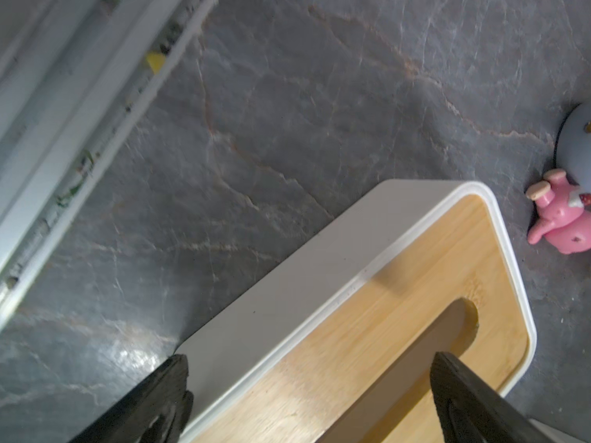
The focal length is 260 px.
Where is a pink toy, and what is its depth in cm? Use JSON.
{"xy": [567, 224], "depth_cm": 21.3}
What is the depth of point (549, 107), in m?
0.216
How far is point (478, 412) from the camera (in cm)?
7.1
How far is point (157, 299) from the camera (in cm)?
13.2
